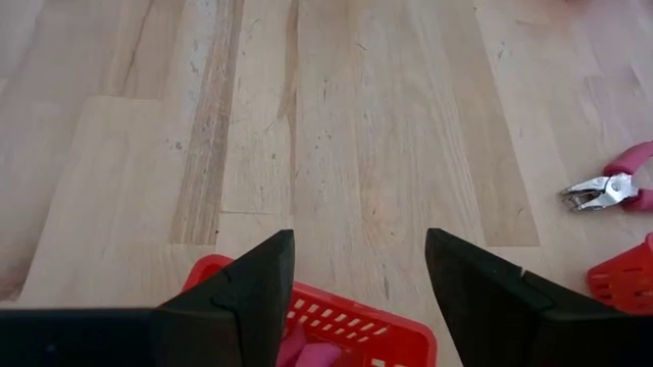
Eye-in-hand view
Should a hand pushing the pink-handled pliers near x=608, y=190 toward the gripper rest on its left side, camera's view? no
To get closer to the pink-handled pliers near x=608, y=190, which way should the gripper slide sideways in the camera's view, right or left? right
